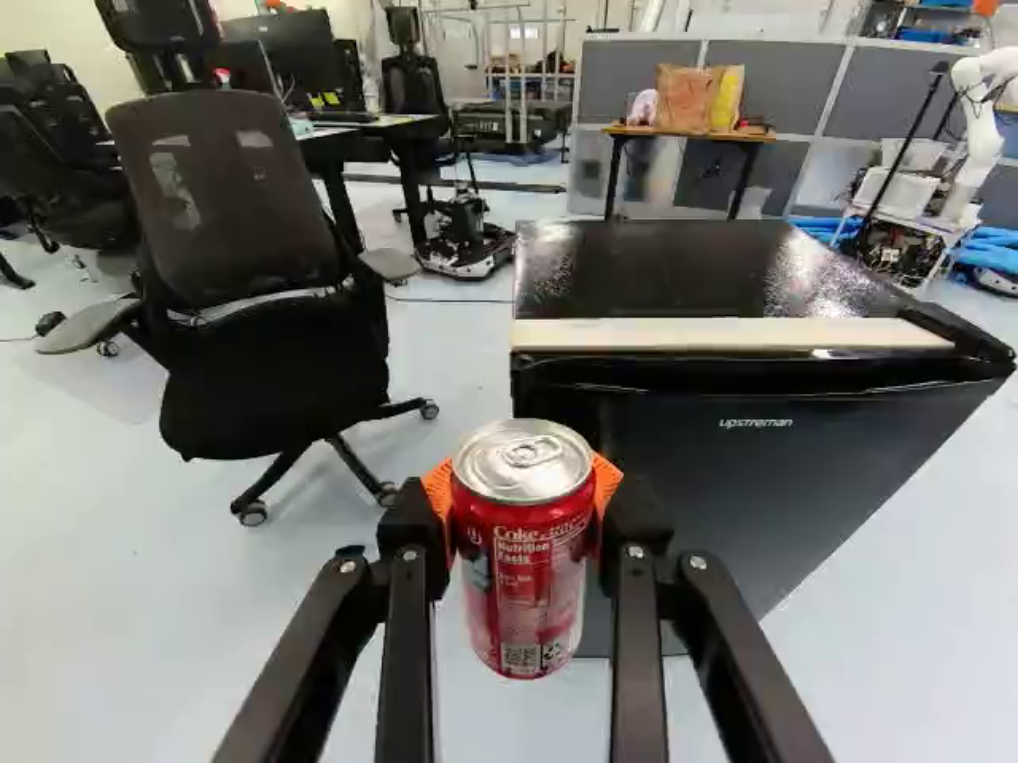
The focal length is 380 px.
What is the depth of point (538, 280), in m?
0.463
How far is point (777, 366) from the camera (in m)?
0.347
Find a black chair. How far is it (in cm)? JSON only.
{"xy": [263, 269], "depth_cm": 91.9}
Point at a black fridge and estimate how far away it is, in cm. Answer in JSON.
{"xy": [764, 476], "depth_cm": 41.9}
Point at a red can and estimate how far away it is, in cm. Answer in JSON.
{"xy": [522, 558], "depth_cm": 14.3}
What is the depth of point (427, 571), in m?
0.124
